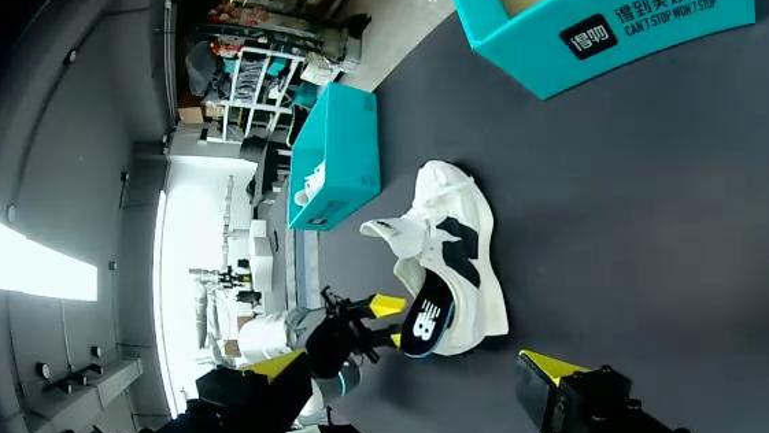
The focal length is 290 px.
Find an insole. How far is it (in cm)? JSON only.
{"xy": [428, 318], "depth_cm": 35.1}
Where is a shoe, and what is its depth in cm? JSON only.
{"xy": [440, 241], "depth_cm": 36.2}
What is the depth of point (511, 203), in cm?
37.0
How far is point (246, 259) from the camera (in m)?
3.729
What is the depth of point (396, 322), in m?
0.594
